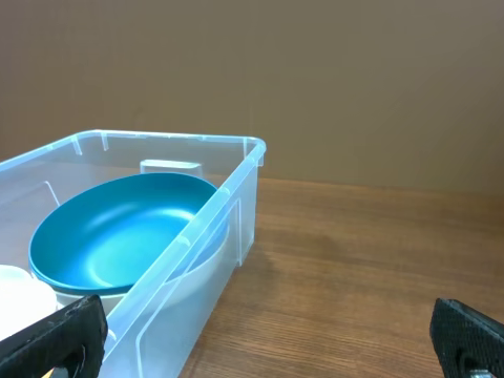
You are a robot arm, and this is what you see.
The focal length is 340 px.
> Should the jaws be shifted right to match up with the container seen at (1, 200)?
No
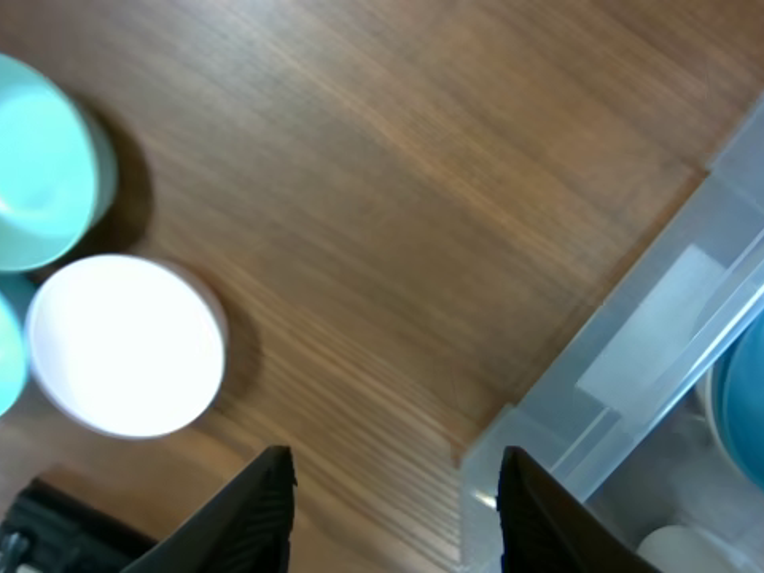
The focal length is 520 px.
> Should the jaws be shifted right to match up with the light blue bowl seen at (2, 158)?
No
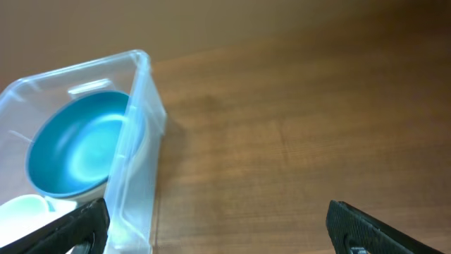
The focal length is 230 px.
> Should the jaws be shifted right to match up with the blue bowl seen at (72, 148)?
No
